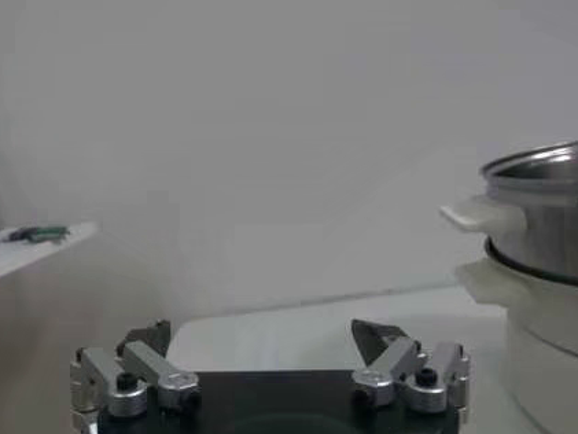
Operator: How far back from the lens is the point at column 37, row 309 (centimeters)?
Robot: I'd estimate 81.8 cm.
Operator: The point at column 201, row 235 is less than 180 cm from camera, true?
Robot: yes
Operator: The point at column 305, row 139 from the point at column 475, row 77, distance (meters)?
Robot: 0.272 m
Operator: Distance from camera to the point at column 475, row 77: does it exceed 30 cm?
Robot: yes
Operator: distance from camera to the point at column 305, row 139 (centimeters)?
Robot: Its depth is about 75.2 cm.
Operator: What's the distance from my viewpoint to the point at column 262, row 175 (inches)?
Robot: Close to 30.1 in.
